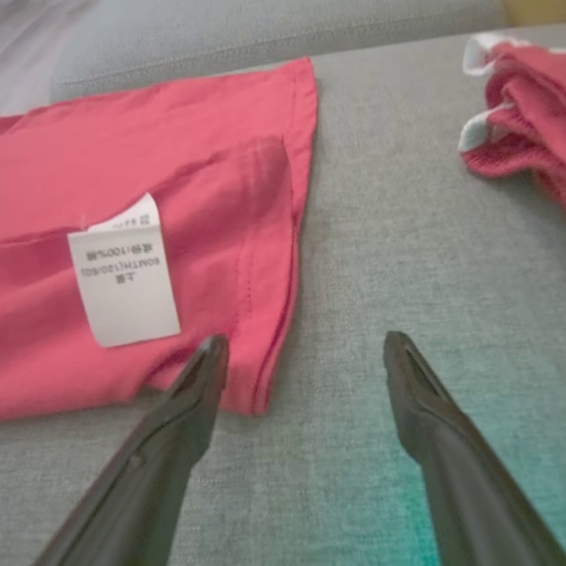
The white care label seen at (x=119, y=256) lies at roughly 113 millimeters from the camera.
